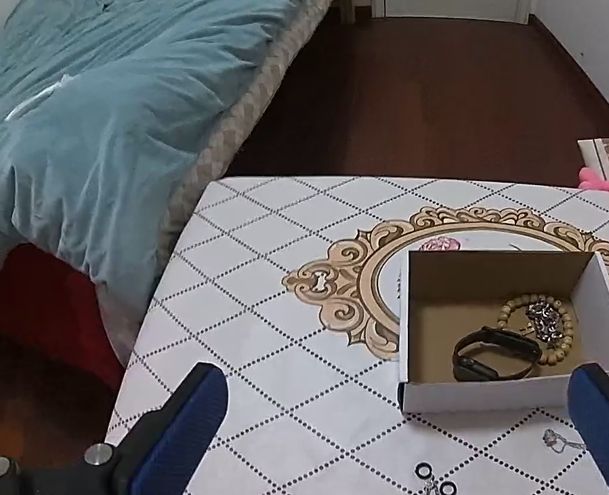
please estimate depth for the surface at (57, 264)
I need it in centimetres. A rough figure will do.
47 centimetres
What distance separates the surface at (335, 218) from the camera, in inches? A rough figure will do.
19 inches
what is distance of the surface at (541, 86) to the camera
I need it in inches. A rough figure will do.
58 inches
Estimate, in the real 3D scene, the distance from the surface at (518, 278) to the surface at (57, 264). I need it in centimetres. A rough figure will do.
54 centimetres
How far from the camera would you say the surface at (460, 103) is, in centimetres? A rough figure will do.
143 centimetres
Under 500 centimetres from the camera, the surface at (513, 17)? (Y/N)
Y
